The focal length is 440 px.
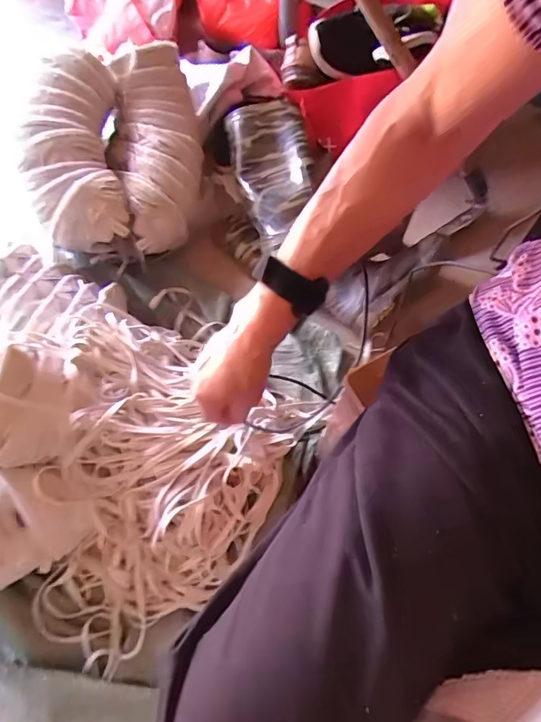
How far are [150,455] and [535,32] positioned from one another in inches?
19.50

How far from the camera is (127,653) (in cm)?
53.3

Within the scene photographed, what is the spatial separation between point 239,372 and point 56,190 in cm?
51.1

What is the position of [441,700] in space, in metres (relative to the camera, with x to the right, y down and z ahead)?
(0.099, 0.197, 0.258)

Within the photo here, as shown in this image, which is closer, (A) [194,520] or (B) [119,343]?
(A) [194,520]

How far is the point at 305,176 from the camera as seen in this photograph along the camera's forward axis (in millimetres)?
791

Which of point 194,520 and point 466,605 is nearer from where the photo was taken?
point 466,605

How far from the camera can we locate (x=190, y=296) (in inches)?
31.67

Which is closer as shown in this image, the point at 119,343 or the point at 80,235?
the point at 119,343

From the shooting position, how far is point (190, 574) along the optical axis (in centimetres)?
56.3

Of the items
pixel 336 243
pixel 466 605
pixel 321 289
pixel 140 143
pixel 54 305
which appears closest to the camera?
pixel 466 605

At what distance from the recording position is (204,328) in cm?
75.0

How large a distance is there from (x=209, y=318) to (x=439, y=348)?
1.786ft

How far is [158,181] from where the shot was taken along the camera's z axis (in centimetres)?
73.4

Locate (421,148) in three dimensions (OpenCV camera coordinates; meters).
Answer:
(0.096, -0.135, 0.282)

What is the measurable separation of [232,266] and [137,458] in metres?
0.424

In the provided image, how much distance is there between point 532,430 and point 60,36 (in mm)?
1261

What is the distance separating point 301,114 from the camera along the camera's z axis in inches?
32.65

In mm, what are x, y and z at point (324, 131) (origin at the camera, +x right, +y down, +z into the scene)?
(103, -442, 853)

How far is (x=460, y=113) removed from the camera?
0.244m

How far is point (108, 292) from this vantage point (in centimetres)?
68.7

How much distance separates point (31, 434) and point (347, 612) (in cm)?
40.9

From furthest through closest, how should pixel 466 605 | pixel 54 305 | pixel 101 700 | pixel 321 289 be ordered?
pixel 54 305, pixel 101 700, pixel 321 289, pixel 466 605
